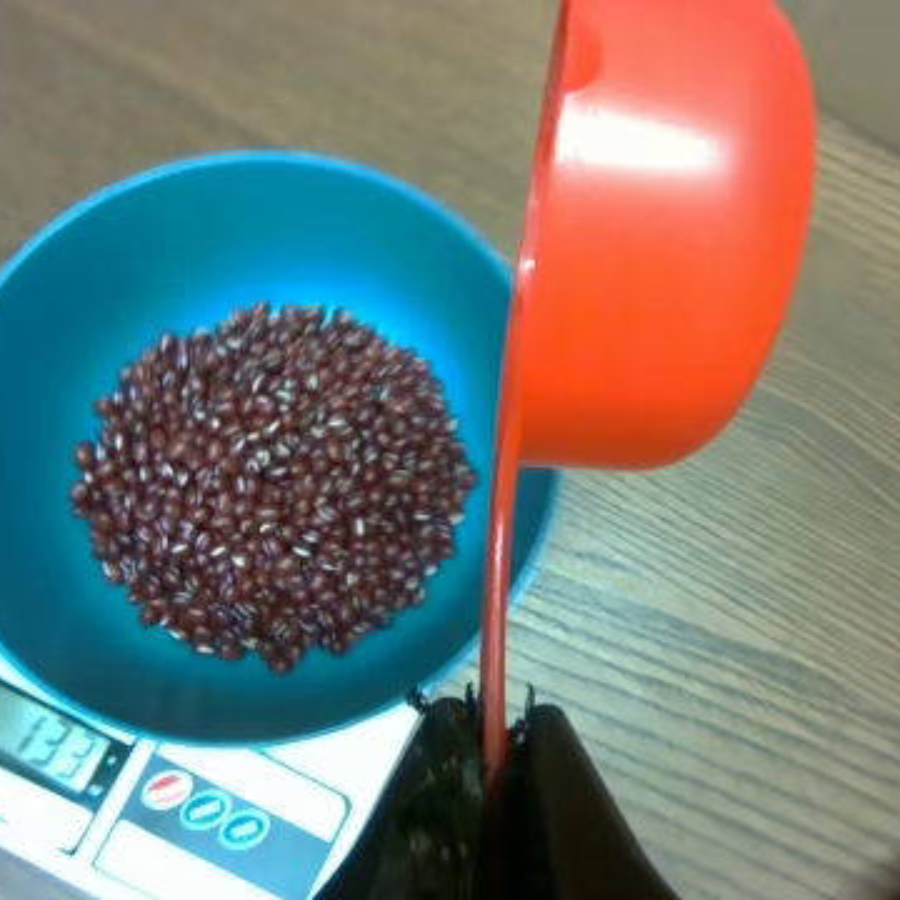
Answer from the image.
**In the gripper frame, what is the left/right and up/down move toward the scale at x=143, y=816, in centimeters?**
left 12.4 cm and down 15.0 cm

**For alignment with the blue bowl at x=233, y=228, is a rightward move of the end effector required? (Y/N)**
N

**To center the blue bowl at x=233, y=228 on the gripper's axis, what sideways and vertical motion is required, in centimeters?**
left 9.3 cm and up 2.7 cm

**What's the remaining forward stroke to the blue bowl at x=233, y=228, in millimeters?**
193 mm

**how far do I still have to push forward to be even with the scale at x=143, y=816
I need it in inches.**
4.6 in

